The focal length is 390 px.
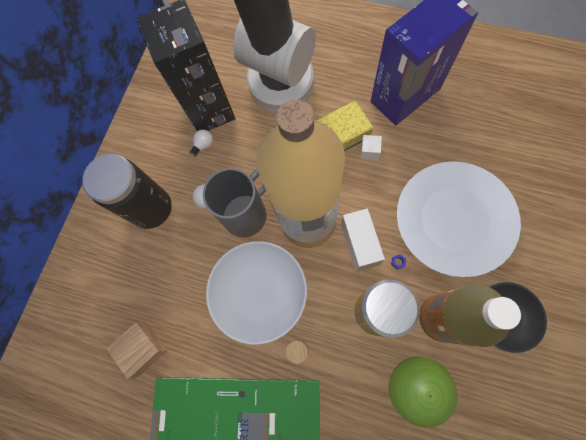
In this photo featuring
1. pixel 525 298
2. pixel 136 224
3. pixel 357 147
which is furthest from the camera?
pixel 357 147

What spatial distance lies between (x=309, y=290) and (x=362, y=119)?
280mm

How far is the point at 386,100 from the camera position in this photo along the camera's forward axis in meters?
0.61

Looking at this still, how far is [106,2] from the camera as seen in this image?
28.76 inches

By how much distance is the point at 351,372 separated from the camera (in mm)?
543

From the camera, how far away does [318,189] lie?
14.39 inches

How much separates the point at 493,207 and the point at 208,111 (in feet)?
1.52

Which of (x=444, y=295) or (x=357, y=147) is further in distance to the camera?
(x=357, y=147)

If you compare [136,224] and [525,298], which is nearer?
[525,298]

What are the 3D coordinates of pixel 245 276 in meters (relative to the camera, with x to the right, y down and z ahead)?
(-0.073, 0.085, 0.586)

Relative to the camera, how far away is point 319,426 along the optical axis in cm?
51.0

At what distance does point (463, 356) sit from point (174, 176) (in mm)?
519

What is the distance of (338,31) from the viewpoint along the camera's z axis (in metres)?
0.70

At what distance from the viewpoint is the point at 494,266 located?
1.811 ft

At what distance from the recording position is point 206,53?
503mm

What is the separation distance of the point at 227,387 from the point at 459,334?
31.2cm

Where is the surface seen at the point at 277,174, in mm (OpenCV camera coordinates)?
(-15, -42, 358)
